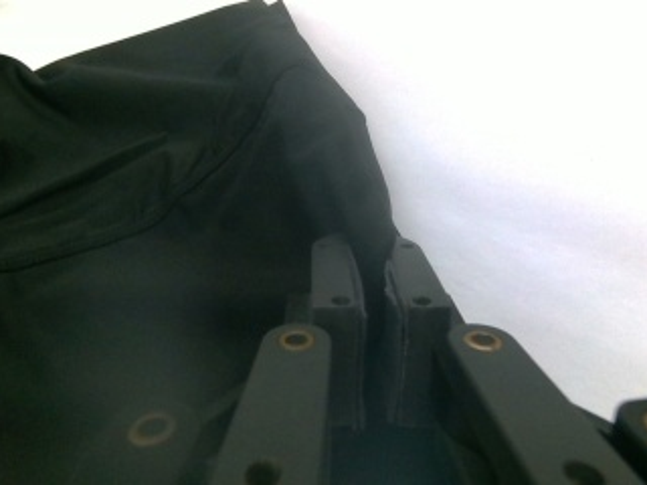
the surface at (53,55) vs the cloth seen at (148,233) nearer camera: the cloth seen at (148,233)
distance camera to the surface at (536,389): 5.8 centimetres
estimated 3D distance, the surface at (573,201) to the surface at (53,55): 28.7 centimetres
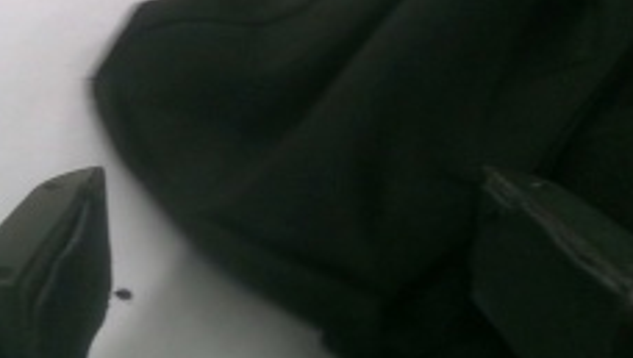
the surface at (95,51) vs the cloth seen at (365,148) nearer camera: the cloth seen at (365,148)
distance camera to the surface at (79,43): 17.0 centimetres
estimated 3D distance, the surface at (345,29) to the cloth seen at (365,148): 5.0 centimetres
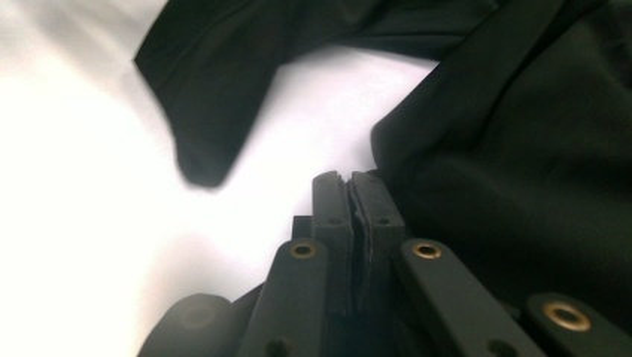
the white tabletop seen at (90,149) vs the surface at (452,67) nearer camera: the surface at (452,67)
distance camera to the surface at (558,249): 8.8 centimetres
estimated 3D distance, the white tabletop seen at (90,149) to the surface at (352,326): 13.6 centimetres
